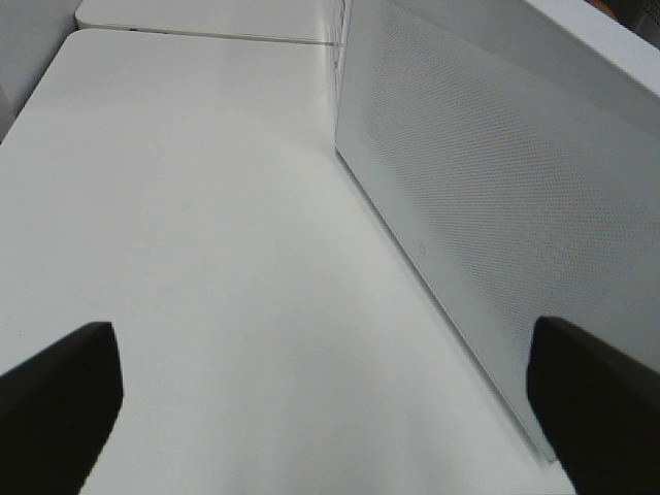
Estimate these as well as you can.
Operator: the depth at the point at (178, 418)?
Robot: 0.325 metres
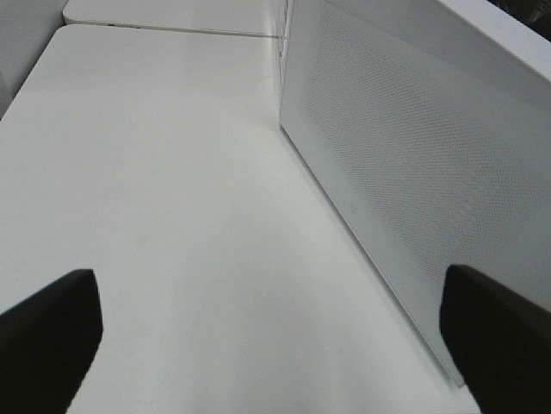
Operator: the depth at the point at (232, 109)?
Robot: 0.531 metres
